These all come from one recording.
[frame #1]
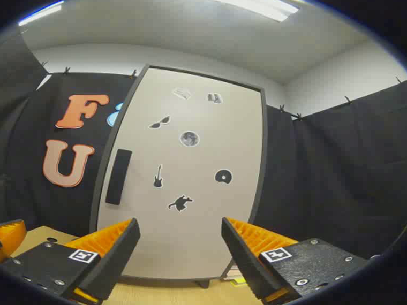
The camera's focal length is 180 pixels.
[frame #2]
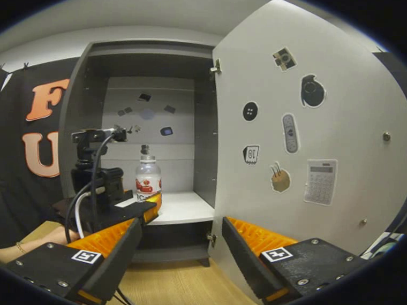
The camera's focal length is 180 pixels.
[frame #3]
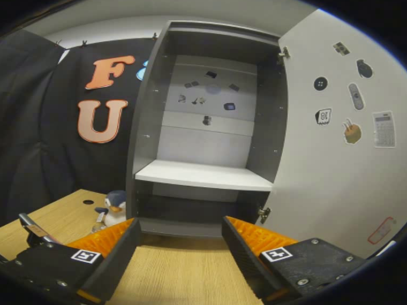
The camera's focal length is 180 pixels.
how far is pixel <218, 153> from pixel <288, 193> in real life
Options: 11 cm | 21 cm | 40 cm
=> 40 cm
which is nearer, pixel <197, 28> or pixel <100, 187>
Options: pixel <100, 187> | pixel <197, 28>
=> pixel <197, 28>
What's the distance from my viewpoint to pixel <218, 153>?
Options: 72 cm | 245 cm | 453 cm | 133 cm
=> 72 cm
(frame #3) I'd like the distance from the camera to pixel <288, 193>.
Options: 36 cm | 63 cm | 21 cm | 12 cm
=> 36 cm
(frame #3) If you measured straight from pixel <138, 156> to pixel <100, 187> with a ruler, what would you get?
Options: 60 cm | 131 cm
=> 60 cm
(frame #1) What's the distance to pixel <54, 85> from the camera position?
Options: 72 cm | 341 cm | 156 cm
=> 72 cm
